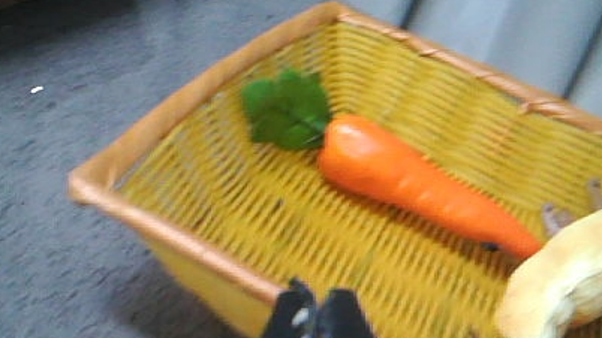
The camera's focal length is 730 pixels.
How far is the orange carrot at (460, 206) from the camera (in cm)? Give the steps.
Real span ≈ 13.2 cm
Endpoints: (325, 139), (539, 246)
Span in the image = √((539 − 325)² + (246 − 139)²) = 239 px
Distance = focal length × real span ÷ span in the image = 730 × 13.2 ÷ 239 = 40.3 cm
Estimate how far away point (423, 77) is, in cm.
49.1
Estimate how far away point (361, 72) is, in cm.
50.1
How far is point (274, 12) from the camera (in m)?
0.631
